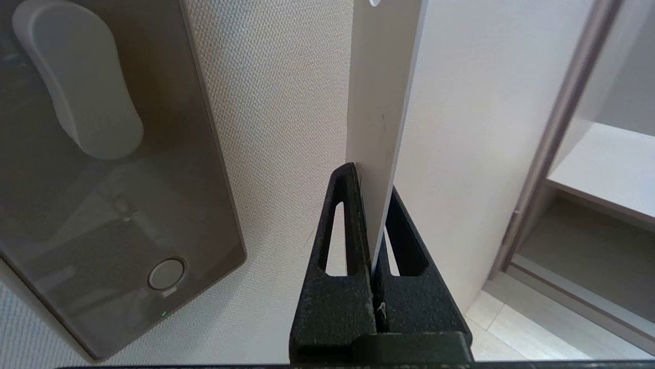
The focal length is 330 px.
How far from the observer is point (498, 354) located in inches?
34.38

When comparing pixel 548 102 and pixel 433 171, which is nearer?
pixel 433 171

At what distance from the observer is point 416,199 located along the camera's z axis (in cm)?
37.4

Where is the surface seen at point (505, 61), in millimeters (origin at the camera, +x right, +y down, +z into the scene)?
(224, -157, 417)

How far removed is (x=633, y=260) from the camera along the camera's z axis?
1041 mm

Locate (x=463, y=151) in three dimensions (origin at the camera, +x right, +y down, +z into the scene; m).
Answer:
(0.177, -0.046, 0.433)

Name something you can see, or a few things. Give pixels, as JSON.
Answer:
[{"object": "pale oblong knob", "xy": [77, 82]}, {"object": "backplate", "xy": [118, 205]}, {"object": "sign", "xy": [378, 102]}]

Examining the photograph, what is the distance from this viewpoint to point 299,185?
21.7cm

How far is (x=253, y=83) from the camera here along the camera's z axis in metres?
0.162

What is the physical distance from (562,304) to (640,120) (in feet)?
2.039

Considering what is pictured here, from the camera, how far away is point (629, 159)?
36.36 inches

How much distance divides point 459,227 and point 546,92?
1.107ft

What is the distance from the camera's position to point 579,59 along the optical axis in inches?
27.08

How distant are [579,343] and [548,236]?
347mm

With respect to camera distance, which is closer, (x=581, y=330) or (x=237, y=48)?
(x=237, y=48)

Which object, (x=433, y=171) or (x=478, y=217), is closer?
(x=433, y=171)

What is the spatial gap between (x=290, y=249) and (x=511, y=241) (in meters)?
0.931

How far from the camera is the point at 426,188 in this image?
38.7cm
